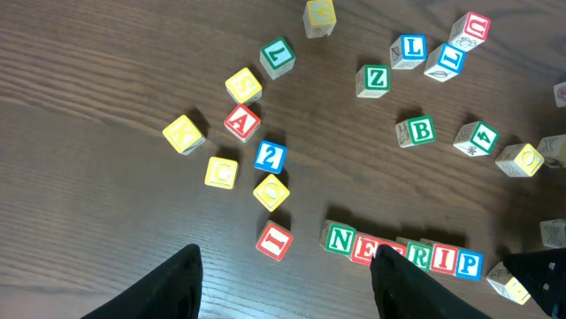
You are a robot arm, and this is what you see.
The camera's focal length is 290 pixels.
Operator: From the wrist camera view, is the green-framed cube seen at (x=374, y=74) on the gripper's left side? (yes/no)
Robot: No
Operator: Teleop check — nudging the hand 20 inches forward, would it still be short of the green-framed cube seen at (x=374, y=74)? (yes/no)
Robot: No
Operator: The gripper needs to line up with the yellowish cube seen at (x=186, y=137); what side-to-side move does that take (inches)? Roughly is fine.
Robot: left: 4
